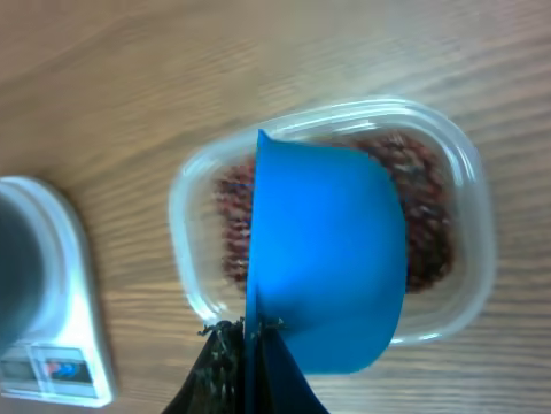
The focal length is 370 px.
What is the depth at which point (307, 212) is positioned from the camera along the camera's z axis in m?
0.106

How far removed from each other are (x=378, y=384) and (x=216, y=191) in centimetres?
17.4

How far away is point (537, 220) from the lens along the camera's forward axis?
221 mm

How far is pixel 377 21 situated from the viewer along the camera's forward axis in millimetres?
237

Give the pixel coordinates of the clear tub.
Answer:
(476, 230)

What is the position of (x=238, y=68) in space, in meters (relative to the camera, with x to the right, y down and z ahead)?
(-0.027, -0.101, 0.270)

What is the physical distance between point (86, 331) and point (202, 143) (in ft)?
0.653

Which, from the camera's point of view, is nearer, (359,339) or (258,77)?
(359,339)

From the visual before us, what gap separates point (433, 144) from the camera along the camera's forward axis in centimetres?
18.8

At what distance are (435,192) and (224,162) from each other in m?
0.116

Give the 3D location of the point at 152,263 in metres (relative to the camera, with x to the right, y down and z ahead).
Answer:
(-0.106, 0.049, 0.315)

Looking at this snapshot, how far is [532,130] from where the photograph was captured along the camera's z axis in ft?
0.711

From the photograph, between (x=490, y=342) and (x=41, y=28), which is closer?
(x=490, y=342)

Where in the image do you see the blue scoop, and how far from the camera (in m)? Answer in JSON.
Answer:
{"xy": [333, 265], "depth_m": 0.104}

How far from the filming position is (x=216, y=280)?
22.8 cm

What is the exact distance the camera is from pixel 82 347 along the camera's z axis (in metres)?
0.326

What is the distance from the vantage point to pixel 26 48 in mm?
337

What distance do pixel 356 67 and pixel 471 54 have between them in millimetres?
66

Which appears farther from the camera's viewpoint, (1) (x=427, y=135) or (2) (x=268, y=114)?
(2) (x=268, y=114)
